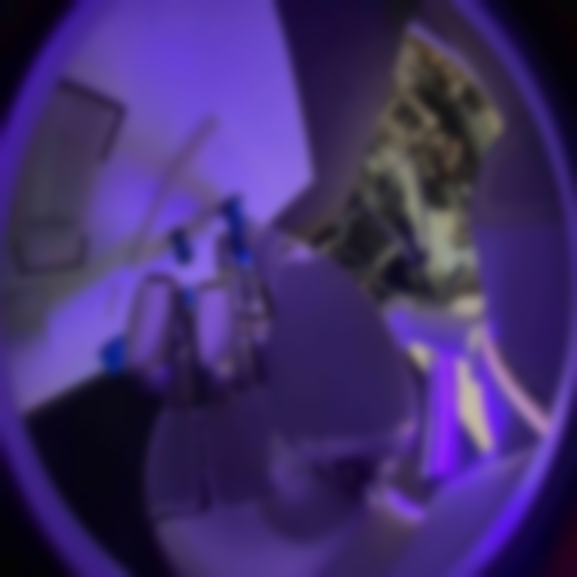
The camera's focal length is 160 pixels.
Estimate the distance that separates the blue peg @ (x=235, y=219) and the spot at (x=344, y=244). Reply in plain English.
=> Straight-line distance, the blue peg @ (x=235, y=219) to the spot at (x=344, y=244): 150.6 centimeters.
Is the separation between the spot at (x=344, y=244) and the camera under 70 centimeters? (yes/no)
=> No.
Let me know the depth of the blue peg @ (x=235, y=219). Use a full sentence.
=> From the lens, the blue peg @ (x=235, y=219) is about 11.9 centimeters away.
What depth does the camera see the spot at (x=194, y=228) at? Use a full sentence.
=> Along the camera's viewing axis, the spot at (x=194, y=228) is 11.9 centimeters out.
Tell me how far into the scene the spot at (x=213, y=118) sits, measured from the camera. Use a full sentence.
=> The spot at (x=213, y=118) has a depth from the camera of 6.4 centimeters.
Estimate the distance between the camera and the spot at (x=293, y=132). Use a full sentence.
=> Along the camera's viewing axis, the spot at (x=293, y=132) is 11.1 centimeters out.
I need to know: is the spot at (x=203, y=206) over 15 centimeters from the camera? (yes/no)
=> No.
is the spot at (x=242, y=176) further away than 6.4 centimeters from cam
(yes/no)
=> Yes.
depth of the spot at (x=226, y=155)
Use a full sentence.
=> The spot at (x=226, y=155) is at a depth of 8.6 centimeters.
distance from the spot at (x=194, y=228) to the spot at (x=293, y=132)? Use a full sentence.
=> The actual distance between the spot at (x=194, y=228) and the spot at (x=293, y=132) is close to 10.5 centimeters.
